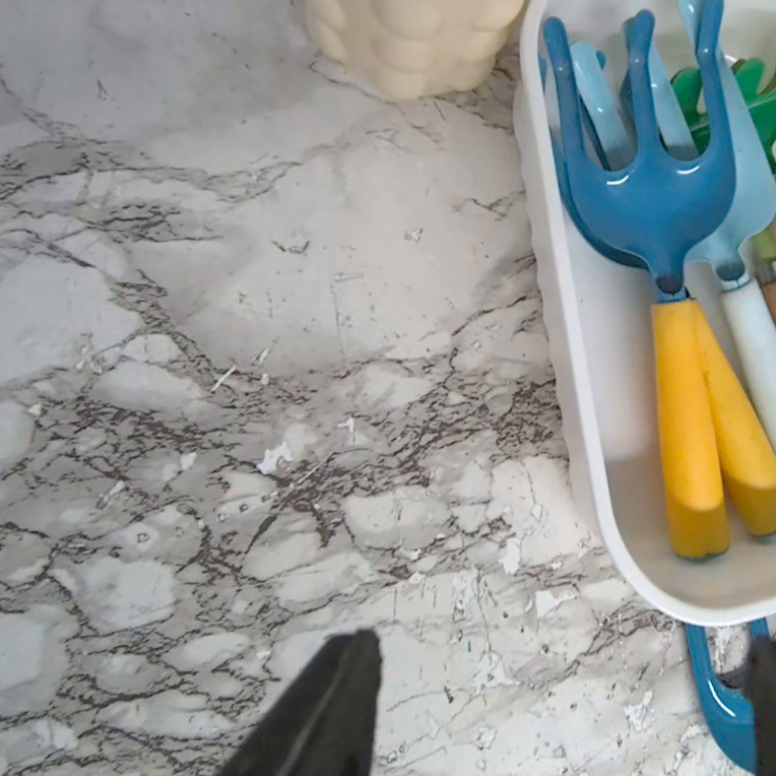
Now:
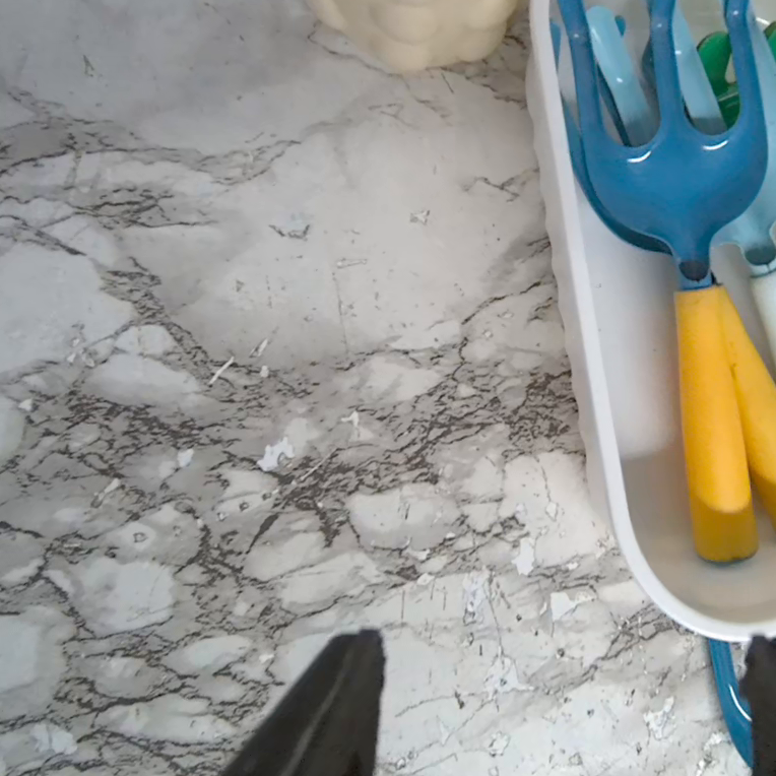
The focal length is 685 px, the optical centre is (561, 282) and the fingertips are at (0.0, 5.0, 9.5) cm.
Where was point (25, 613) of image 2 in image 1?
[30, 612]
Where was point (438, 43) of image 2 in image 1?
[433, 73]
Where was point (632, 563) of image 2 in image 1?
[616, 556]
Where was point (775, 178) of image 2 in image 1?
[743, 200]
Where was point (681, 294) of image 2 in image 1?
[657, 307]
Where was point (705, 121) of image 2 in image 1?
[679, 148]
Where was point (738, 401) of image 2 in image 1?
[711, 407]
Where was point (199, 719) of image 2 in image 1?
[197, 715]
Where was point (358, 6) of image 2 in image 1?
[360, 39]
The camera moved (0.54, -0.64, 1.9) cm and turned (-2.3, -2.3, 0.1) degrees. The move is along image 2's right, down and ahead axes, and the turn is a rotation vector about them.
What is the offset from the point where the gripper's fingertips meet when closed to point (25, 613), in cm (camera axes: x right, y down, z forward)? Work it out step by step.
Match in image 1: (30, 612)
Lens distortion: small
Corrected for the turn = (30, 612) rotated by (2.3, 2.3, -0.1) degrees = (82, 571)
Disparity in x = 82 - 25 = 57 px
Pixels from centre = 82 - 561 = -479 px
Depth = (focal length * move right - pixels from centre * move ahead) / disparity = (685 * 0.54 - (-479) * 1.9) / 57 = (369.9 - (-910.1)) / 57 = 1280 / 57 = 22.5 cm
Right of the camera: about -17.7 cm
Down from the camera: about 10.2 cm
Offset = (right, down, depth) - fingertips = (-17.7, 10.2, 22.5) - (0.0, 5.0, 9.5) = (-17.7, 5.2, 13.0) cm
If I closed now, would that point be between the fingertips? no
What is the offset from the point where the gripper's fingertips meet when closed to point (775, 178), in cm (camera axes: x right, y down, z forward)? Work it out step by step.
Match in image 1: (743, 200)
Lens distortion: small
Corrected for the turn = (743, 200) rotated by (2.3, 2.3, -0.1) degrees = (774, 170)
Disparity in y = 170 - 178 = -8 px, too small to triangulate
Depth: about 27.4 cm
Right of the camera: about 8.6 cm
Down from the camera: about -3.9 cm
Offset = (right, down, depth) - fingertips = (8.6, -3.9, 27.4) - (0.0, 5.0, 9.5) = (8.6, -8.9, 17.9) cm
If I closed now, would that point be between the fingertips? no
